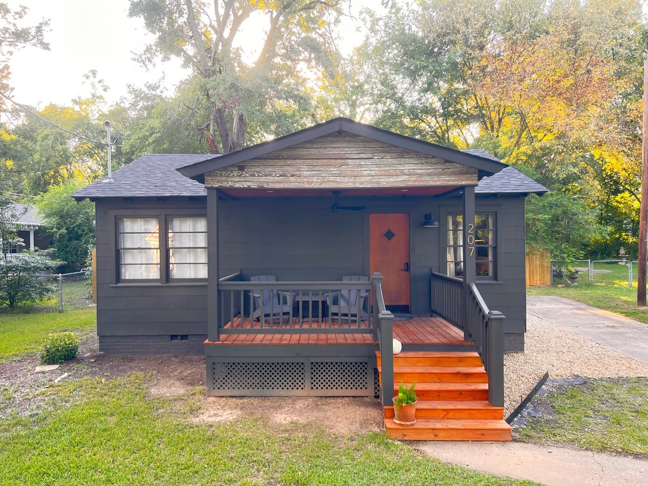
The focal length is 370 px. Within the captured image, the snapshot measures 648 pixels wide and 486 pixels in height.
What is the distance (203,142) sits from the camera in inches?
725

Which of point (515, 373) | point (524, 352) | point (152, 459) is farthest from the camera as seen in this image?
point (524, 352)

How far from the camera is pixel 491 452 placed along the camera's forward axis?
3551mm

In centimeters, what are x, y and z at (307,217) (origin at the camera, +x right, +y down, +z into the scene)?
(-31, -47, 683)

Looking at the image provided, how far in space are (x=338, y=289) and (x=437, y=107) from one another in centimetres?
1725

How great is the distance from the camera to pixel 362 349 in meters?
4.92

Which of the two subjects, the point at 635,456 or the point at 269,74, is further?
the point at 269,74

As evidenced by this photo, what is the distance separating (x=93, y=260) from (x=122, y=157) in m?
14.2

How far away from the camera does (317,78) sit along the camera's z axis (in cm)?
1989

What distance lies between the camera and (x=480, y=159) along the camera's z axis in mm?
4684

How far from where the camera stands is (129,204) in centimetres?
661

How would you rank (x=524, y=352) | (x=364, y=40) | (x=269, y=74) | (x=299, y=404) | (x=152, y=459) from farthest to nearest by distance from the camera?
1. (x=364, y=40)
2. (x=269, y=74)
3. (x=524, y=352)
4. (x=299, y=404)
5. (x=152, y=459)

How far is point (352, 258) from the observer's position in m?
6.81

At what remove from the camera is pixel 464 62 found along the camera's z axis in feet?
59.1

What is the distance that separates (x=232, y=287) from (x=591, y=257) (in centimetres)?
2610

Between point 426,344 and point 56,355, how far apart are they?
606 centimetres

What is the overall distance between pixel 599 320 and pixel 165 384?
10066 millimetres

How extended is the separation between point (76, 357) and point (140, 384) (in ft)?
7.09

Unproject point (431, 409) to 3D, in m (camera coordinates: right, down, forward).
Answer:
(1.18, 1.82, 4.01)

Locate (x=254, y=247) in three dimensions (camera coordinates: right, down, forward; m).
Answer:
(-1.30, 0.09, 6.80)

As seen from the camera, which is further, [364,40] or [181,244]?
[364,40]

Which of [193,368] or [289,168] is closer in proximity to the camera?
[289,168]

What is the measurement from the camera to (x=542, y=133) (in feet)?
56.7
